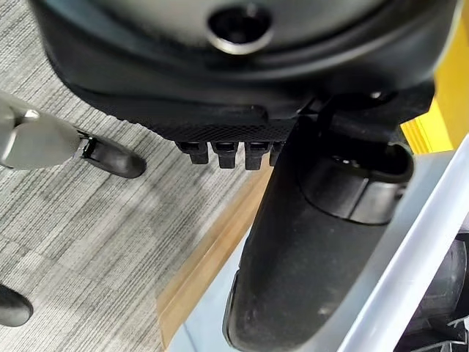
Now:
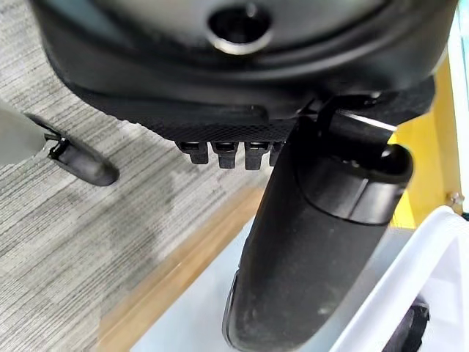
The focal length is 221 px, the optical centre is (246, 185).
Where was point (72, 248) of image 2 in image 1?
[119, 239]
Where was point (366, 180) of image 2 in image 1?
on the gripper
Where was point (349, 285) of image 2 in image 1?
on the gripper
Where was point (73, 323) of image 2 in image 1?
[134, 305]
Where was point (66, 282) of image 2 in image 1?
[121, 270]
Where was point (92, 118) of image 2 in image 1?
hidden
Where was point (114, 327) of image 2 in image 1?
[170, 304]
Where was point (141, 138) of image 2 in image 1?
hidden
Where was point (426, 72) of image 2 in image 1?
on the gripper
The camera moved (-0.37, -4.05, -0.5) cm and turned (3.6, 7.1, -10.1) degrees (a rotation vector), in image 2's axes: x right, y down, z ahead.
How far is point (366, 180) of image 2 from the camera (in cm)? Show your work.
In image 1: it moves with the camera, so can't triangulate
Depth ≈ 5.6 cm
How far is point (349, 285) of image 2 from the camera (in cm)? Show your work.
In image 1: it moves with the camera, so can't triangulate
Depth ≈ 6.5 cm
